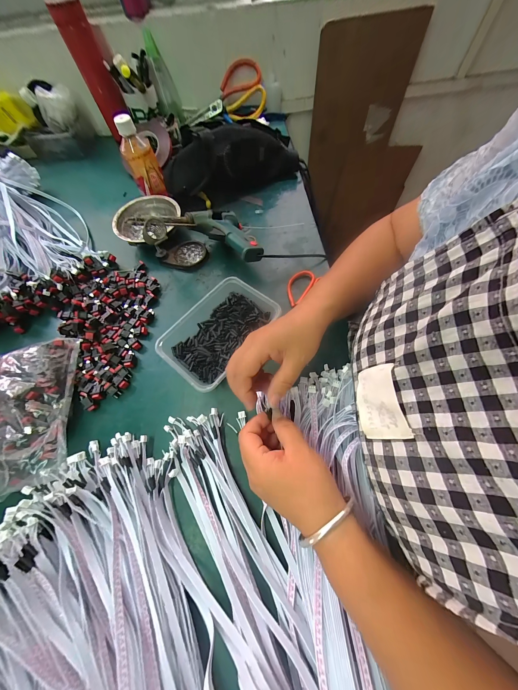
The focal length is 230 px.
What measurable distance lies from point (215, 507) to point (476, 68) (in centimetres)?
102.8

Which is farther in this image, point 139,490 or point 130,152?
point 130,152

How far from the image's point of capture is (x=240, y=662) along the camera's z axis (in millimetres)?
190

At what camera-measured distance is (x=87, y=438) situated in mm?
303

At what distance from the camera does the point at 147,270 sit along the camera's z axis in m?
0.421

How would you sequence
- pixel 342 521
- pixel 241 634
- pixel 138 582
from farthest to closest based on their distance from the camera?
pixel 138 582, pixel 241 634, pixel 342 521

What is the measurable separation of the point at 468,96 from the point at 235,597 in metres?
1.071

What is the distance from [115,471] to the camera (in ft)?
0.882

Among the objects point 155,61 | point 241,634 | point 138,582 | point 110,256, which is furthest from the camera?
point 155,61

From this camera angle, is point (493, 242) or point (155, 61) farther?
point (155, 61)

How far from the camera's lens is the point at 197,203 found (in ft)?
1.553

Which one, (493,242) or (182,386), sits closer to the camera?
(493,242)

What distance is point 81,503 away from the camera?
0.247 m

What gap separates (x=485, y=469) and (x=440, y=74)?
891 millimetres

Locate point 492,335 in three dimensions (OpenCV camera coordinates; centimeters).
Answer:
(14.2, -0.6, 13.7)

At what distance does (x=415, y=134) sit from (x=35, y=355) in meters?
0.992

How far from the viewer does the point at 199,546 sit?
24.9 cm

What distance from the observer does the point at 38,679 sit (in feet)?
0.632

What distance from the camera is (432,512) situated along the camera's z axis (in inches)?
5.64

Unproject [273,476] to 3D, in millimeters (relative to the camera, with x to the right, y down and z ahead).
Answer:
(12, 114, 196)

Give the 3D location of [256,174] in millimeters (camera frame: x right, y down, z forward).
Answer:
(-4, -348, 461)

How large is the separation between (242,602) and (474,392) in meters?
0.277

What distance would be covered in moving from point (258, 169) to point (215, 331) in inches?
13.90
